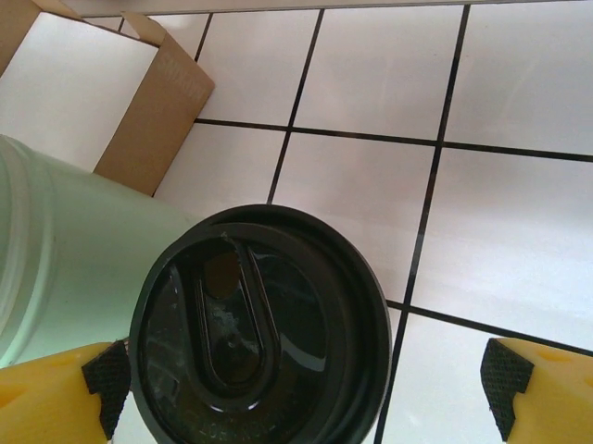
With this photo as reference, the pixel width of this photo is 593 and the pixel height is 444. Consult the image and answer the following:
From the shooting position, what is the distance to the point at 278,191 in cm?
24.8

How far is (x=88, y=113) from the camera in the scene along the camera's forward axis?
283 mm

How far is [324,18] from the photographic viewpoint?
269mm

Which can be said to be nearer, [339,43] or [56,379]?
[56,379]

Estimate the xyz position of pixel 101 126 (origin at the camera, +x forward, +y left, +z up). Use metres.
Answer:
(0.275, 0.148, 0.076)

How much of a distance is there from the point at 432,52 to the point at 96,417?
0.840ft

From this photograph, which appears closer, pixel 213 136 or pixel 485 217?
pixel 485 217

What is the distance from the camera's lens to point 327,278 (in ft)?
0.331

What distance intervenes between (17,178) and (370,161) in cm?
18.0

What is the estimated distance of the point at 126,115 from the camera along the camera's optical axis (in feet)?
0.760

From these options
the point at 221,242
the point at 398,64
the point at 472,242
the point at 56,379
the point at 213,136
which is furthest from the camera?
the point at 213,136

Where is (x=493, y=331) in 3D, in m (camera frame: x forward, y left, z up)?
(0.189, -0.103, -0.055)

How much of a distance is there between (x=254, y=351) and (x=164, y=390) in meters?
0.035

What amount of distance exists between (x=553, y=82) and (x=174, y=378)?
0.245 metres

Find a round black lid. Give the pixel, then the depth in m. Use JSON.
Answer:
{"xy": [259, 324], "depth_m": 0.104}

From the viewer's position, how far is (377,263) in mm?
216

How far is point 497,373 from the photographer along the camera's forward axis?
3.40 inches

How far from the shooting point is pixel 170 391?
0.115 metres
